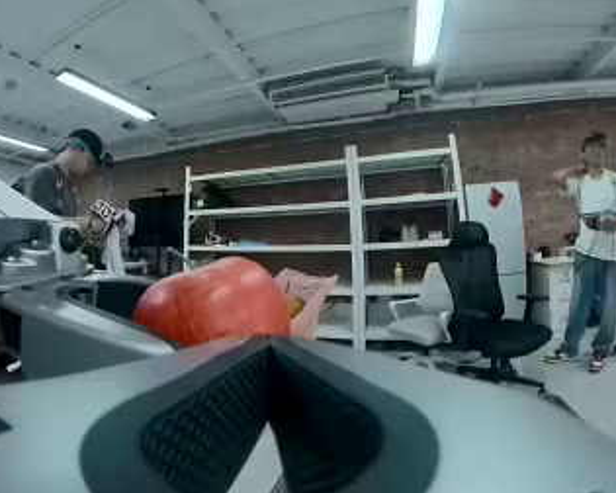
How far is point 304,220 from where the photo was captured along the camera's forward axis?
10.194 feet

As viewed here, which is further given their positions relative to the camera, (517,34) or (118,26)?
(517,34)

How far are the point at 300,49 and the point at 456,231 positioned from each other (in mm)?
1859

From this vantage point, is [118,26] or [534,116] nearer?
[118,26]

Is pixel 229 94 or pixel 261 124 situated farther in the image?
pixel 261 124

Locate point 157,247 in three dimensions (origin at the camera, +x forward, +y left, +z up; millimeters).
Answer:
(3364, 1824, -63)

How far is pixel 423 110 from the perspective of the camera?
2.721m

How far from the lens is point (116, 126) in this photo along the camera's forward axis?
314.7 cm

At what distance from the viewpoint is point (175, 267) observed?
131.48 inches

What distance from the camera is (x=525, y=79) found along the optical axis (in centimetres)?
260.6

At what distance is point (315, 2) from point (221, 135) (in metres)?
2.119

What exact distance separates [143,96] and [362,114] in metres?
2.362

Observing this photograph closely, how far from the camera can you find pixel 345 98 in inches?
98.46

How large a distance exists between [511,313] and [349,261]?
1523 mm

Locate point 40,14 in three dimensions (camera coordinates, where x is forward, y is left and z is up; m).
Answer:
(1.132, 1.839, 1.507)

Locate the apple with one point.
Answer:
[208, 306]

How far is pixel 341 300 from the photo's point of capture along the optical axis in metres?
3.060

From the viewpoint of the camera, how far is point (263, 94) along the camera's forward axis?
8.256ft
